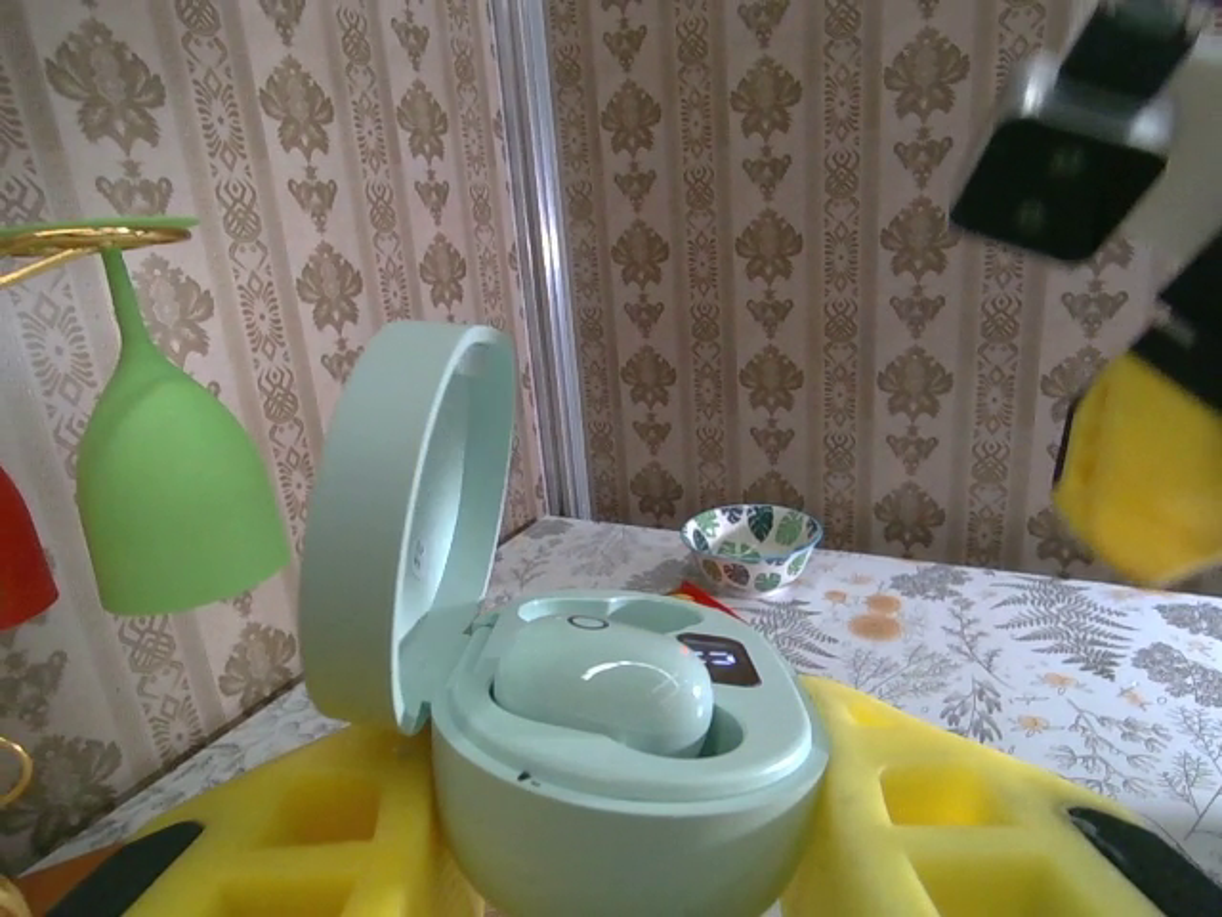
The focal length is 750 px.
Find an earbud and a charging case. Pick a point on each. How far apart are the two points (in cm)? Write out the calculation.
Earbud: at (587, 673), depth ≈ 6.7 cm
Charging case: at (566, 822), depth ≈ 5.6 cm
Offset in the image plane ≈ 0.8 cm
Depth offset = 6.7 - 5.6 = 1.1 cm
Straight-line distance = √(offset in the image plane² + depth offset²) = √(0.8² + 1.1²) = 1.4 cm
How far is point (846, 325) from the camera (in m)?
0.722
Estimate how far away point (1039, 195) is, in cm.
19.4
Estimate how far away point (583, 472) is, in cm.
91.3
